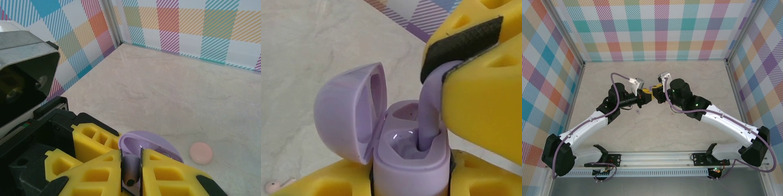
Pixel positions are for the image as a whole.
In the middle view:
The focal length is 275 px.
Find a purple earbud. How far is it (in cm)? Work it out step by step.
Pixel: (428, 113)
Opposite edges: (420, 150), (445, 64)
Apparent span = √((445 − 420)² + (150 − 64)²) = 90 px
Physical span ≈ 2.6 cm
Distance = focal length × physical span / apparent span = 275 × 2.6 / 90 = 7.9 cm
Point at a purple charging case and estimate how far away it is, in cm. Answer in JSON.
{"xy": [408, 176], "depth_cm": 6.5}
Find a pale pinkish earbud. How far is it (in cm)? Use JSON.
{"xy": [273, 183], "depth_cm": 31.7}
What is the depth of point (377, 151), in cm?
7.1
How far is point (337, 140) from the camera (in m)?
0.071
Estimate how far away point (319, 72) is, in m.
0.484
